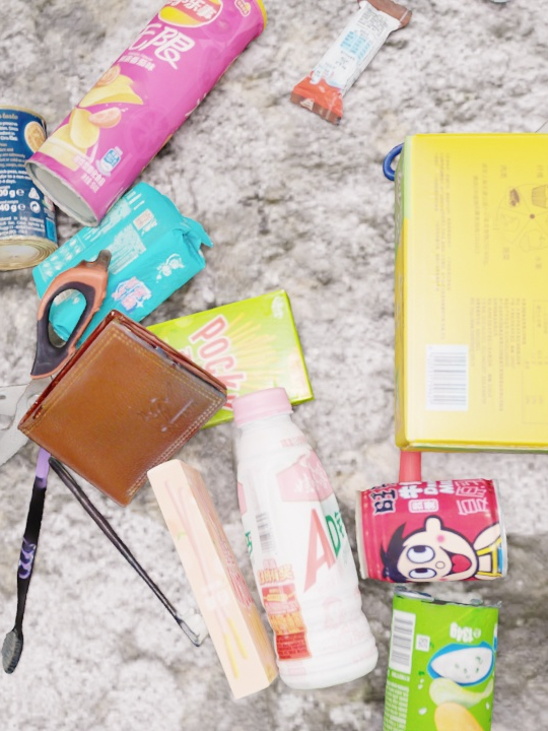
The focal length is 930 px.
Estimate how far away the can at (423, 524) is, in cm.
62.1
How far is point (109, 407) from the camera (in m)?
0.627
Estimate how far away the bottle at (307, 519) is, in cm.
63.4
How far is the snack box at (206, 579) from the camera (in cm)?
63.9
